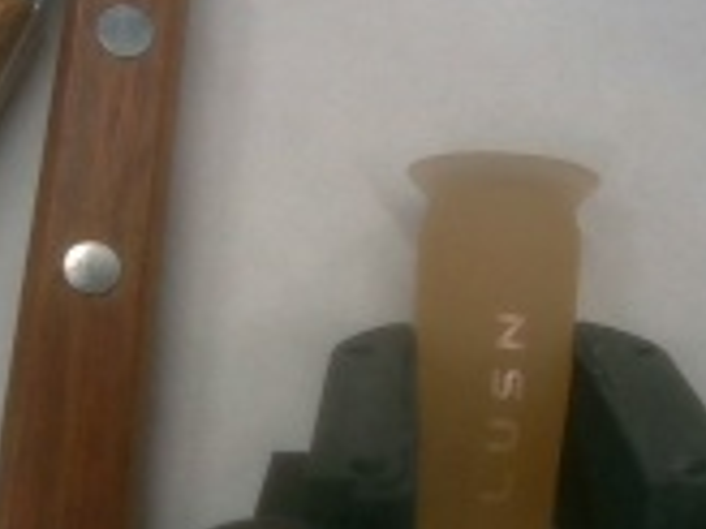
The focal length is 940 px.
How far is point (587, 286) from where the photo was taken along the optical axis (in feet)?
0.365

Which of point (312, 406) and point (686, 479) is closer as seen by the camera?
point (686, 479)

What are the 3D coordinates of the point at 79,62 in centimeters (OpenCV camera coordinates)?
(-3.0, -2.2, 10.8)

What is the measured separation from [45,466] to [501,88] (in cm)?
6.9

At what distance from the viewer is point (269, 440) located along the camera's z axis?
0.112 meters

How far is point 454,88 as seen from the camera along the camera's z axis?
0.383 feet

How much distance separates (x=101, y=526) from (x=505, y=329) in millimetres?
50

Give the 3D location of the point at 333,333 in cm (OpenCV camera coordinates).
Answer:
(-0.2, 0.8, 11.3)

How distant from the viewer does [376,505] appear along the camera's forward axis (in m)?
0.067

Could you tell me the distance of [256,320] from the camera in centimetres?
11.4

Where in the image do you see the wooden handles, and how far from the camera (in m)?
(71, 298), 0.104 m

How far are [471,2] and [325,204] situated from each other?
3.1cm

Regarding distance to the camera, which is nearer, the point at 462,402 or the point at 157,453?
the point at 462,402

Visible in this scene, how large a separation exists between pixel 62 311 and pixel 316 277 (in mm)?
29

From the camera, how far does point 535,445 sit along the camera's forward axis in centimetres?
8.2

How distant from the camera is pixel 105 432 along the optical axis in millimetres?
103

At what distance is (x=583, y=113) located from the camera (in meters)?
0.115

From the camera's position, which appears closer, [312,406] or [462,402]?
[462,402]
